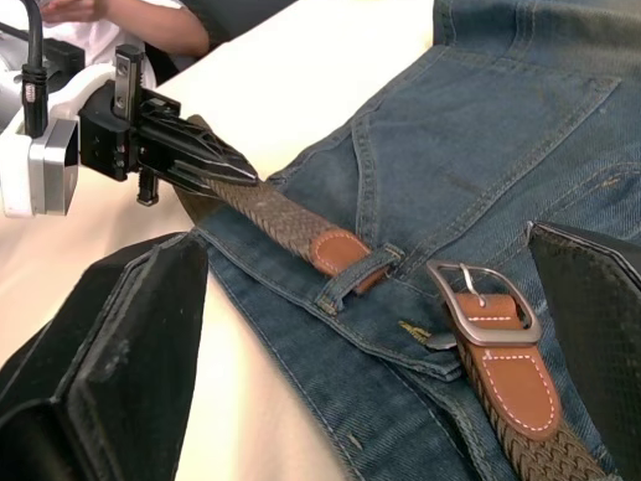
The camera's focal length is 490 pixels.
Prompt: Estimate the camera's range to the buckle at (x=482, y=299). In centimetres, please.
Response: 19.6 cm.

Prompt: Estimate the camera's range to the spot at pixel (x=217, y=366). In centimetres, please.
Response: 25.1 cm.

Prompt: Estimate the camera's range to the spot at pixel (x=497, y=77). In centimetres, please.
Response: 34.6 cm.

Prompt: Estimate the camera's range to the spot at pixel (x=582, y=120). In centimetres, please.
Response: 28.1 cm.

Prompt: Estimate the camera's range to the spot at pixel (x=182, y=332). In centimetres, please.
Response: 8.2 cm.

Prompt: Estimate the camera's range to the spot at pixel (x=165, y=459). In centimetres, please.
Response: 7.4 cm.

